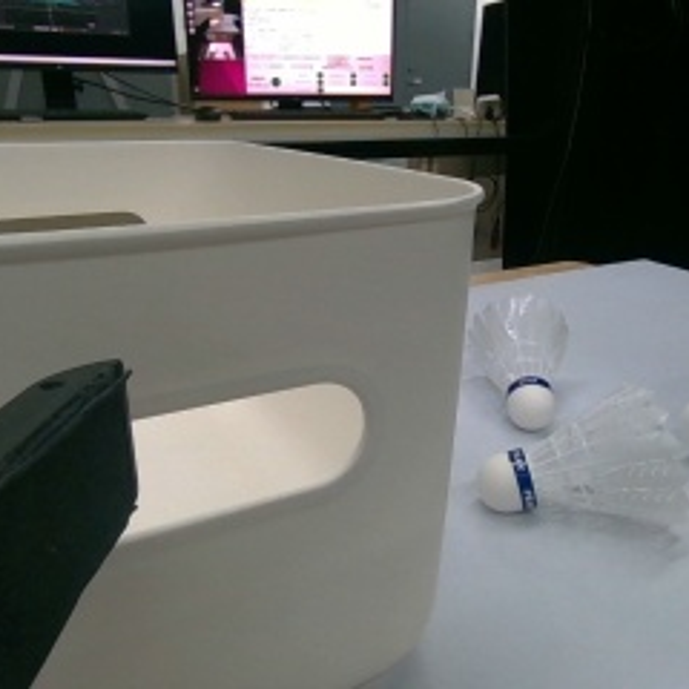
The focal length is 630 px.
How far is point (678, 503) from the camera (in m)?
0.265
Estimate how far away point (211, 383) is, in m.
0.123
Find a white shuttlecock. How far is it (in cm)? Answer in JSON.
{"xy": [518, 331], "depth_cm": 36.6}
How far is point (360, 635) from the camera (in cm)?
17.5
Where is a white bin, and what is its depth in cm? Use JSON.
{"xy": [271, 300], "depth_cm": 12.4}
